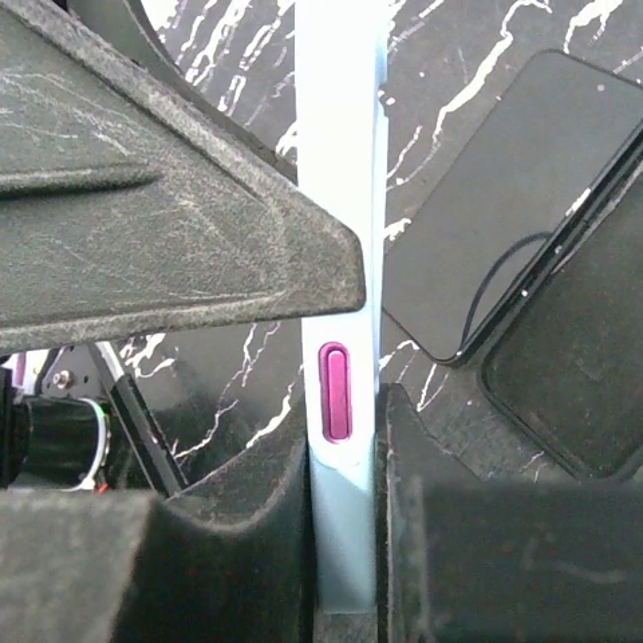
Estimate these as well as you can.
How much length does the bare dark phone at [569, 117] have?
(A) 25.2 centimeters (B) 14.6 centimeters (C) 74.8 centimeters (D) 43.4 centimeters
(B)
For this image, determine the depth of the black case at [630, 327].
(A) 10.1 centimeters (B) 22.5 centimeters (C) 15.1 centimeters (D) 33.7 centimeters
(B)
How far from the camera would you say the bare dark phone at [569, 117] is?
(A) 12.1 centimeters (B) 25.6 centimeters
(B)
